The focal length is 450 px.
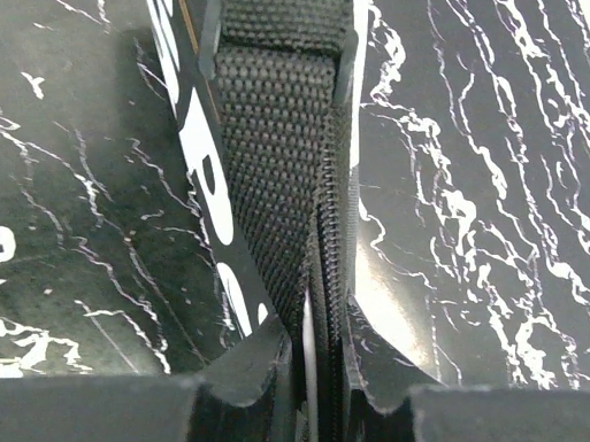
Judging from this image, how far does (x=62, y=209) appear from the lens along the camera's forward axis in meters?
0.282

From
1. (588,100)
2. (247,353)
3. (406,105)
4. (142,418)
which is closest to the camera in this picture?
(142,418)

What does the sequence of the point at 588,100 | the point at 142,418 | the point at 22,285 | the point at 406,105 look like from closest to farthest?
the point at 142,418, the point at 22,285, the point at 406,105, the point at 588,100

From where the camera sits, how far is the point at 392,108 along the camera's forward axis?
0.373m

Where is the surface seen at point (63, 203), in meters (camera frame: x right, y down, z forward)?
(-0.141, -0.010, 0.283)

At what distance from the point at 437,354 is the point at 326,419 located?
298 mm

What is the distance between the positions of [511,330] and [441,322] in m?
0.084

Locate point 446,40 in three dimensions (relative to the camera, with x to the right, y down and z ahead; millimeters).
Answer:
(136, -161, 398)

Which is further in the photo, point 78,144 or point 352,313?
point 78,144

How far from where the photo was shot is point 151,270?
0.297m

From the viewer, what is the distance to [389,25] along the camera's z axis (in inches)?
14.86

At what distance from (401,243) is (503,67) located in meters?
0.206

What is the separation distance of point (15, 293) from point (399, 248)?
26.9 cm

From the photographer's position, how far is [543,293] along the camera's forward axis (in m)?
0.422

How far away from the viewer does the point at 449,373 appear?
1.230ft

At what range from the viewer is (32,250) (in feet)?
0.902

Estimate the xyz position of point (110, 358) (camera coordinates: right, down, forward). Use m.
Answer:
(-0.116, 0.087, 0.285)

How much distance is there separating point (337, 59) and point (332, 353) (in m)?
0.065

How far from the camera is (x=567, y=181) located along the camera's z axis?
444 millimetres

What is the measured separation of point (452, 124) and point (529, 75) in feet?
0.378

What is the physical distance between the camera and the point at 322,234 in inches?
3.81

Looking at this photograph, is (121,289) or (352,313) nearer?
(352,313)

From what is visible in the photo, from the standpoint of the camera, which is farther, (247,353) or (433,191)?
(433,191)
